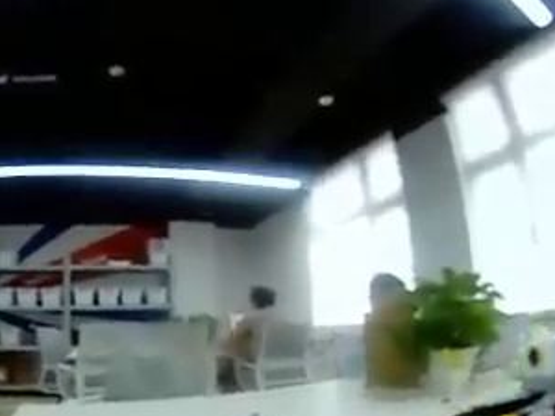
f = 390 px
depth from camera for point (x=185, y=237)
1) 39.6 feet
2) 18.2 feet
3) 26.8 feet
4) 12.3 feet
2
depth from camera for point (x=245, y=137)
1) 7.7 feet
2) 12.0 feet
2
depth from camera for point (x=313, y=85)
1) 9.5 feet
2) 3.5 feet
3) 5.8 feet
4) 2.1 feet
1
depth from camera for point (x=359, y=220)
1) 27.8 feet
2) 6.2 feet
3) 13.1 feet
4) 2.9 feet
3
